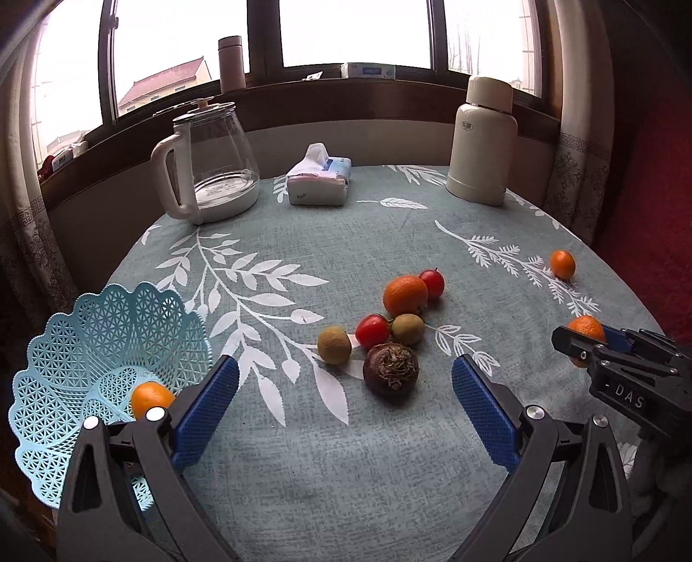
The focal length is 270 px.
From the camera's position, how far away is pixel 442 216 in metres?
0.370

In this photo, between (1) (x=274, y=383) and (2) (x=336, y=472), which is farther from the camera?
(1) (x=274, y=383)

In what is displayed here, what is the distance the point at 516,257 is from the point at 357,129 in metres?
0.506

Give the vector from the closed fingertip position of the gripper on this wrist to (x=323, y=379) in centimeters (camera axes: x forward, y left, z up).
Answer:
(5.9, 1.5, -3.7)

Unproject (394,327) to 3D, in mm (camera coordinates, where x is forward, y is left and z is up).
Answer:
(207, -40, -35)

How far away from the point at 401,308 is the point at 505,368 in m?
0.107

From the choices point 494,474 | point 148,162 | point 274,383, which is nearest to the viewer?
point 494,474

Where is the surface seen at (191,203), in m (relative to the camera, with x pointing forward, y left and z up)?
(0.358, 0.239, 0.126)

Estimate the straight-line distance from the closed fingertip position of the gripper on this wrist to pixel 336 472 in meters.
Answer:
0.081

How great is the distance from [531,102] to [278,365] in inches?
48.00

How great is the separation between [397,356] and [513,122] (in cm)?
46.1

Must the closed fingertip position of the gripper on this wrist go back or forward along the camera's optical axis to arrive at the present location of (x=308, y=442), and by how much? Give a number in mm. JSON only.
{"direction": "forward", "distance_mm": 21}

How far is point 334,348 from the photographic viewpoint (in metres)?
0.191

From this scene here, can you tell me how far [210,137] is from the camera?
0.333m

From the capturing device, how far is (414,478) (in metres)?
0.127

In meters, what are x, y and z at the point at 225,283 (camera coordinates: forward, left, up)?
(0.273, 0.130, 0.000)

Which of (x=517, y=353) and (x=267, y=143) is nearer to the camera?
(x=517, y=353)

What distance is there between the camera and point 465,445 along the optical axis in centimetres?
13.9

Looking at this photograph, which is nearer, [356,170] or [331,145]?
[356,170]

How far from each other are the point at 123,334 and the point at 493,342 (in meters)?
0.347

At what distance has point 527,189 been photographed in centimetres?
80.0

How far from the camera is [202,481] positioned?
0.389 feet

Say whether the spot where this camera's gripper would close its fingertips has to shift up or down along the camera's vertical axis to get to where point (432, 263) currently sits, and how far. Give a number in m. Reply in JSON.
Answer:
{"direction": "up", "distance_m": 0.058}

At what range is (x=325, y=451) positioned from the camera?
0.475 feet

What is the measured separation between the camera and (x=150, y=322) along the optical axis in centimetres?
19.7

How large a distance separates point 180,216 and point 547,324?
50.5 cm

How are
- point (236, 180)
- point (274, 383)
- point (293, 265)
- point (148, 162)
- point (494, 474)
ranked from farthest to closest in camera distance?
1. point (148, 162)
2. point (236, 180)
3. point (293, 265)
4. point (274, 383)
5. point (494, 474)
